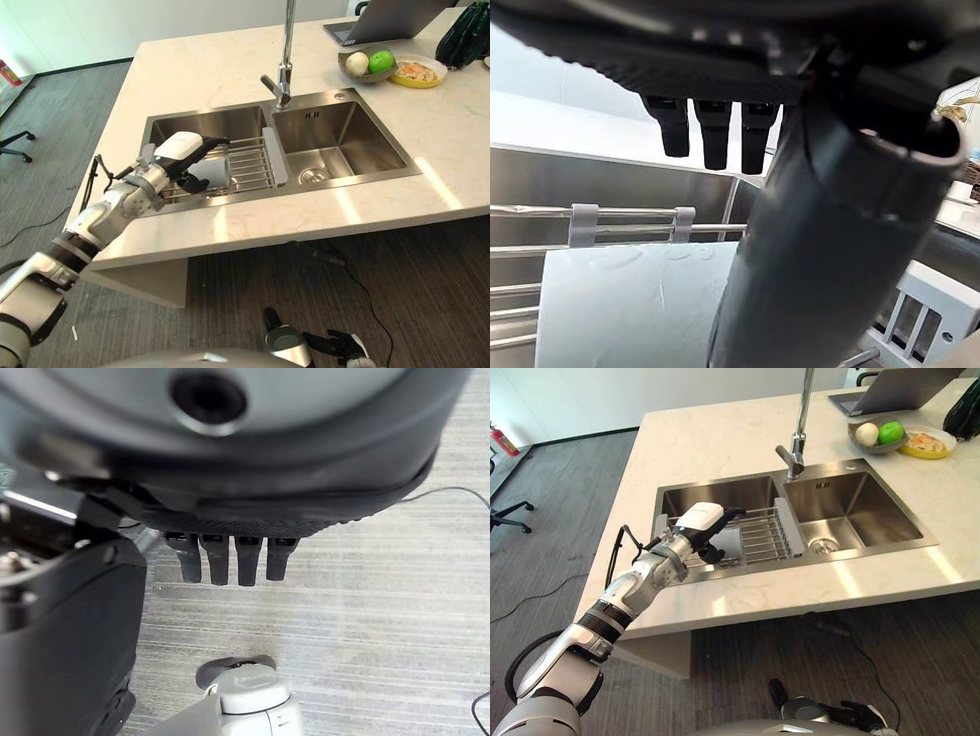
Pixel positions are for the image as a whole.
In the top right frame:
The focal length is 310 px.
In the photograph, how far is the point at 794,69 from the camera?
62mm

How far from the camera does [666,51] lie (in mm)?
58

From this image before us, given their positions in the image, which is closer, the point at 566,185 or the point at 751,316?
the point at 751,316

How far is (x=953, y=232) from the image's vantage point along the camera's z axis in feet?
1.626

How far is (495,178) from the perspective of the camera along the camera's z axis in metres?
0.325

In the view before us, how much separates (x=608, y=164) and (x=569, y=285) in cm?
24.8

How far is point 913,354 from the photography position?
0.247 meters

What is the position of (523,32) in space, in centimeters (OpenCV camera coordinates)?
(-3.5, -2.5, 5.5)

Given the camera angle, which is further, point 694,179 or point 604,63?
point 694,179

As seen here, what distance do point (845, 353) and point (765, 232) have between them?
0.135ft

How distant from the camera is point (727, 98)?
0.087 meters

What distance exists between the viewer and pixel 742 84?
0.239 ft

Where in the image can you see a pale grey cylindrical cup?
(627,327)

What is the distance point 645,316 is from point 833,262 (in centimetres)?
11.8

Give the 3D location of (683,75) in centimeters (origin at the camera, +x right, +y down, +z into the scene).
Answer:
(-1.1, -2.4, 6.9)

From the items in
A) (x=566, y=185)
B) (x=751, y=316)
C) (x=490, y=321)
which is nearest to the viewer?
(x=751, y=316)

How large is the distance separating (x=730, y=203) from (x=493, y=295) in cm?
30.8

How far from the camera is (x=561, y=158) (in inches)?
13.96
